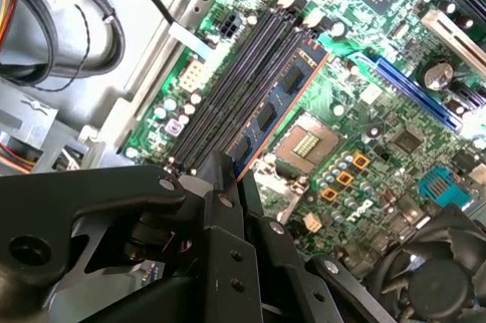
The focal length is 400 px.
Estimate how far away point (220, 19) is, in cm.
26.2
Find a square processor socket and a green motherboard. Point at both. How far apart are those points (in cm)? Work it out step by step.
Square processor socket: at (308, 143), depth ≈ 31.3 cm
Green motherboard: at (362, 158), depth ≈ 31.7 cm
Gap in the image plane ≈ 4.6 cm
Depth gap = 31.7 - 31.3 = 0.4 cm
Total distance = √(gap in the image plane² + depth gap²) = √(4.6² + 0.4²) = 4.6 cm
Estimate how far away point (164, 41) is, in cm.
28.1
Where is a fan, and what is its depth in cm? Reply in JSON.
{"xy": [451, 280], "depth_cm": 26.2}
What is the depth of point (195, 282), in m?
0.09
